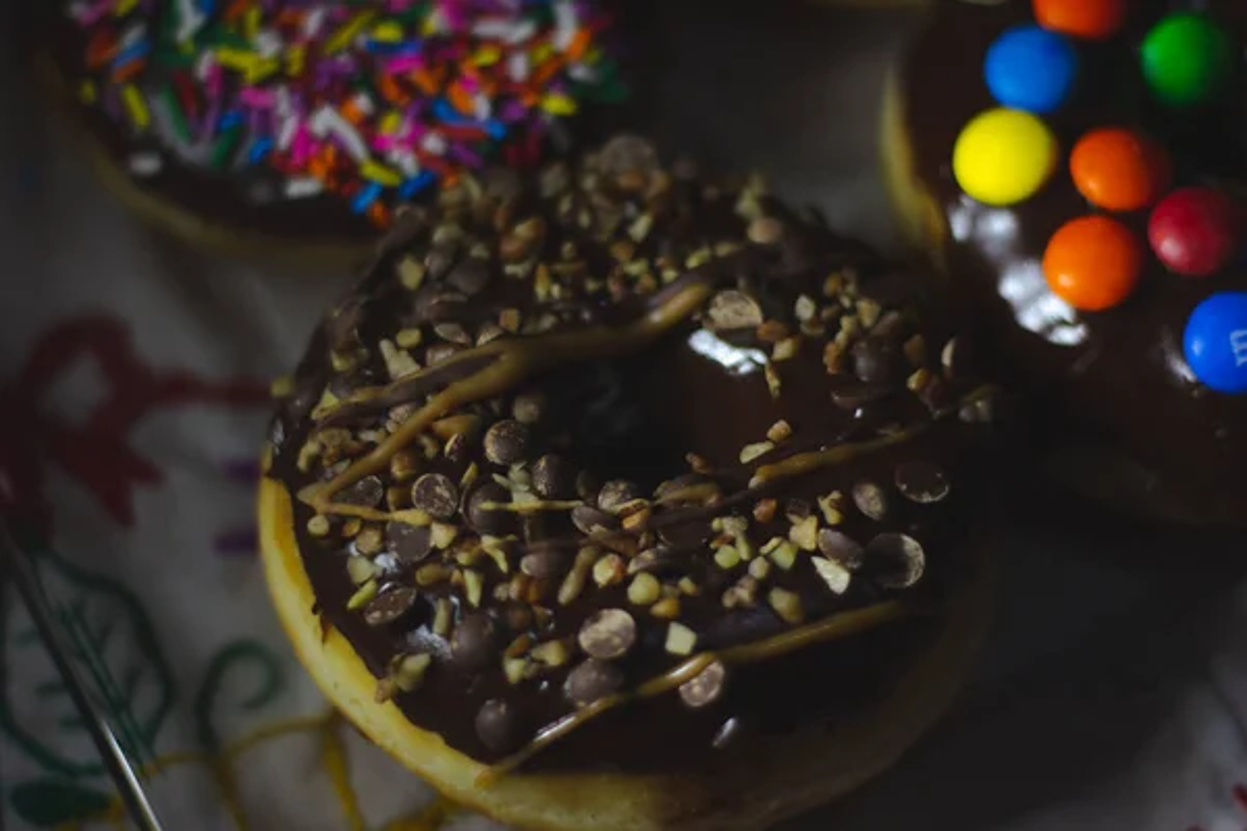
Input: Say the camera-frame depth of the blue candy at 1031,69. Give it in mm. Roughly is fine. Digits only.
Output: 279
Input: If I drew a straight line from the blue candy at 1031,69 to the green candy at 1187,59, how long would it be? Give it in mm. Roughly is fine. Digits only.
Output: 22
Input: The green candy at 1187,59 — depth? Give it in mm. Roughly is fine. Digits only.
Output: 283
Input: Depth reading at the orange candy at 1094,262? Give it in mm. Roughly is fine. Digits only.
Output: 270
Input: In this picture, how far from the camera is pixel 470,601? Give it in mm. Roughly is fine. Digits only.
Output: 252
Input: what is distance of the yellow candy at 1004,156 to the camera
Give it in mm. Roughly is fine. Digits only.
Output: 278
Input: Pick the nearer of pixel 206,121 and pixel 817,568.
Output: pixel 817,568
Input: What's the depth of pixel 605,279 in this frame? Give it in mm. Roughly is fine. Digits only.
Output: 279
